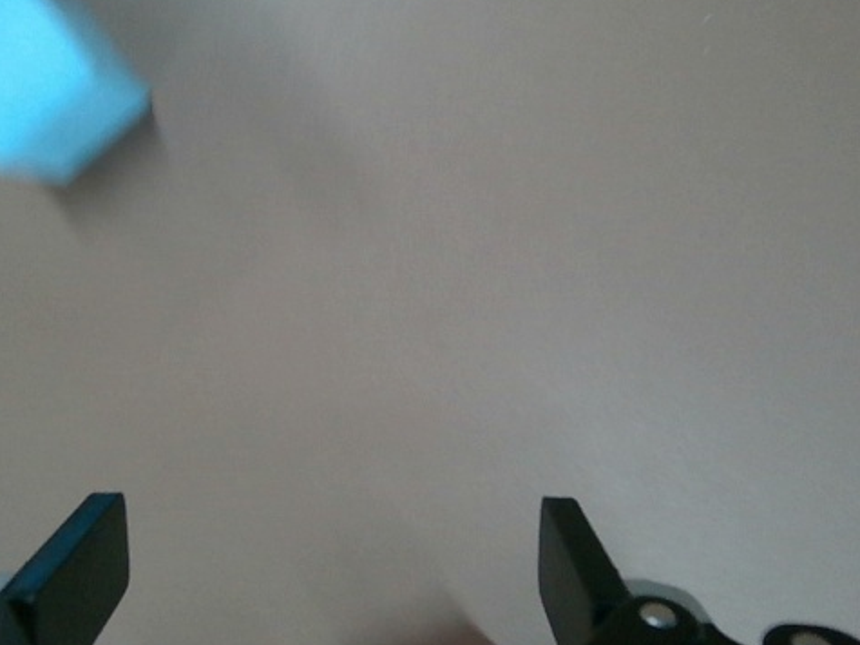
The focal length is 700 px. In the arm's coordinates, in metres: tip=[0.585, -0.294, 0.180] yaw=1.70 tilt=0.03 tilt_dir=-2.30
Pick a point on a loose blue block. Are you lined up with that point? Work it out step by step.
Loose blue block: at (26, 66)
Spot straight below the gripper: (365, 372)
Offset right in the picture ≈ -0.134 m
Offset up in the picture ≈ 0.140 m
Picture right, in the arm's axes = (cos(yaw), sin(yaw)) = (cos(1.70), sin(1.70)) = (-0.129, 0.992)
Picture up, in the arm's axes = (-sin(yaw), cos(yaw)) = (-0.992, -0.129)
Move = offset right * picture right + offset up * picture up = -0.134 * (-0.129, 0.992) + 0.140 * (-0.992, -0.129) = (-0.122, -0.151) m
Target = tip + move = (0.585, -0.294) + (-0.122, -0.151) = (0.463, -0.445) m
Length of the move = sqrt((-0.122)^2 + (-0.151)^2) = 0.194 m
Lined up (within 0.02 m)? 0.194 >= 0.02, so no
